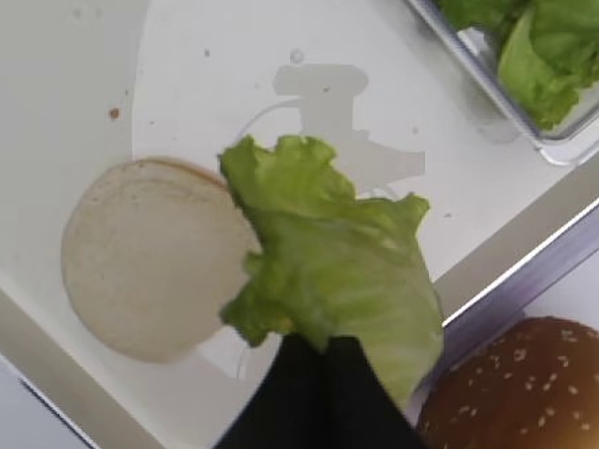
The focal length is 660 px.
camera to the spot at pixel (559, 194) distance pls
I'd estimate 28.3cm.
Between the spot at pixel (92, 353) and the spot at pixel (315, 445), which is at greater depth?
The more distant is the spot at pixel (92, 353).
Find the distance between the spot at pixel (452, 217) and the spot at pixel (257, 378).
That's roughly 11.8cm.
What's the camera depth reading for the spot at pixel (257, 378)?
About 31.3cm.
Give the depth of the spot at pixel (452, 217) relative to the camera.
Maybe 29.3cm.
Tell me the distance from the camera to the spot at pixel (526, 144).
Approximately 28.5cm.
